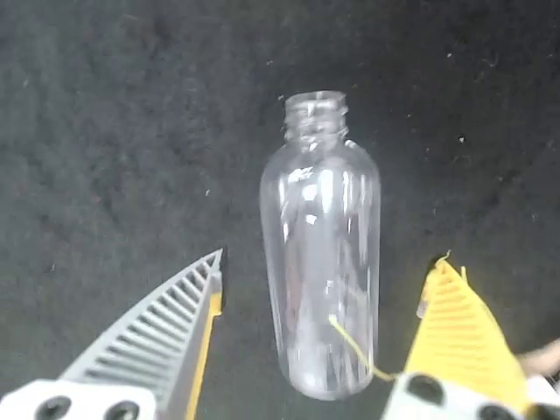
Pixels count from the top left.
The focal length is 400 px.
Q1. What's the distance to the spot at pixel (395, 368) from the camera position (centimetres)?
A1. Approx. 19.8 centimetres.

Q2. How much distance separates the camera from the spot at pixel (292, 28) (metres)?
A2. Approx. 0.136 metres.

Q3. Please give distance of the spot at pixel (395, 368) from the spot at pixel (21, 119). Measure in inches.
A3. Approx. 7.8 inches.

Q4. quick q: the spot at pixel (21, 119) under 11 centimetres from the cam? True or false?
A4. False.

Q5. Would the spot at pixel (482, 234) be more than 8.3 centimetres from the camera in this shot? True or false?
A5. True.

